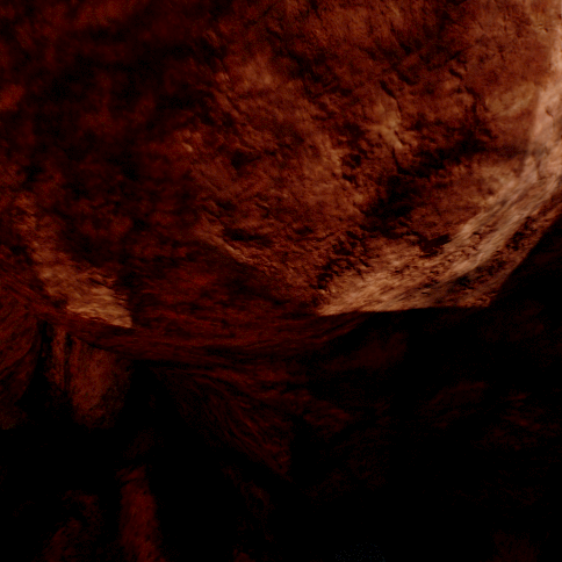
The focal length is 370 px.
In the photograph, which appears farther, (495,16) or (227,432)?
(227,432)

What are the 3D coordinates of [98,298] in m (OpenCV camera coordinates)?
(-1.41, 0.13, 2.95)

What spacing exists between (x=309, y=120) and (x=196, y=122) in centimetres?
58

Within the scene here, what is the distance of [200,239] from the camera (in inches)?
92.8

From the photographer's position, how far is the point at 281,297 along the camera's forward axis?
106 inches

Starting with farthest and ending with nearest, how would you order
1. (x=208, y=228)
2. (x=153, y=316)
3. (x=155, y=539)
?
(x=155, y=539), (x=153, y=316), (x=208, y=228)

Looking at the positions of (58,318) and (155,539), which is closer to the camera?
(58,318)

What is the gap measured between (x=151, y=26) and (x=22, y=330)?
26.0 ft

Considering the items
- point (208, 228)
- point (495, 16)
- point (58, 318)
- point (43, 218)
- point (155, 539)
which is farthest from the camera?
point (155, 539)

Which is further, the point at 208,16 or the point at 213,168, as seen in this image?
the point at 213,168

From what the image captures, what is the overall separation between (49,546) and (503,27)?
7.22 meters

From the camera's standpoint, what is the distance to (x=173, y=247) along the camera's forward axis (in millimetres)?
2468

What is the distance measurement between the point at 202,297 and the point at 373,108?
181 centimetres

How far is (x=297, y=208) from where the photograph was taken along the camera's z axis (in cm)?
214

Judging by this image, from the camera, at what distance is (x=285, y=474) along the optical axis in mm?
5379

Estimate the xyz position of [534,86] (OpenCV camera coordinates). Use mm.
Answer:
(1240, -952, 1718)

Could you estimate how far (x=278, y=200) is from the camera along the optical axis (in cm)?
211

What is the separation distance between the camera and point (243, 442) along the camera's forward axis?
17.9 feet

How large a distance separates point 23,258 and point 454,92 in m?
2.98

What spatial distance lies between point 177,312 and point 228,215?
1.28 m

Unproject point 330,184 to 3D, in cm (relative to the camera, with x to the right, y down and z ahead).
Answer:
(28, -55, 204)

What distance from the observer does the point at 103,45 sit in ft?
5.72

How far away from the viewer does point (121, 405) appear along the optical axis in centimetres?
804
